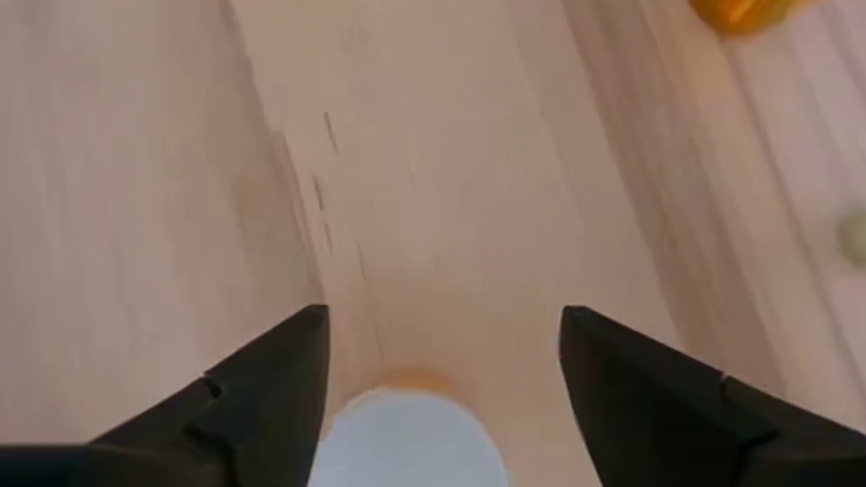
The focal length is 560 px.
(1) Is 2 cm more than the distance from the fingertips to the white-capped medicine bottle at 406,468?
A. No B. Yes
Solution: A.
